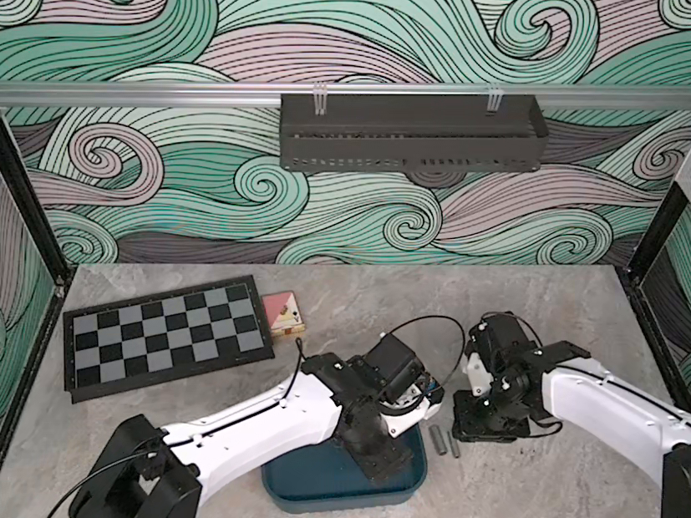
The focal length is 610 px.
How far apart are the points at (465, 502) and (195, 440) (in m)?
0.555
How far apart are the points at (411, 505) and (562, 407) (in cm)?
35.8
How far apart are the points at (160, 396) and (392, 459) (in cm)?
46.7
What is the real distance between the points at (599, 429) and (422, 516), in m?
0.384
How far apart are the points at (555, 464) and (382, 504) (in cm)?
28.7
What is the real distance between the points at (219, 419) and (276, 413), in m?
0.055
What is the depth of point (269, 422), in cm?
55.3
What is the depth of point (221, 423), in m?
0.532
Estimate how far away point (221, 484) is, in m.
0.524
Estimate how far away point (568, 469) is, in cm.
95.7
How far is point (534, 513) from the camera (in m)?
0.910
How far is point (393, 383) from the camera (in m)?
0.705
